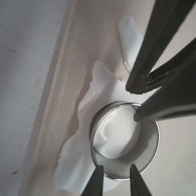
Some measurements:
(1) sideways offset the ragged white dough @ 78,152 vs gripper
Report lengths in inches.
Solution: 1.2 inches left to line up with the ragged white dough @ 78,152.
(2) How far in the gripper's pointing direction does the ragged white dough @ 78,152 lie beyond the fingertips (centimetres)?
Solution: 2.6 centimetres.
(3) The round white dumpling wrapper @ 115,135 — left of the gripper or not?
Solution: No.
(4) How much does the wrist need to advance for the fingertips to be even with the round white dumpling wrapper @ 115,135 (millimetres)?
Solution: About 37 millimetres along the axis.
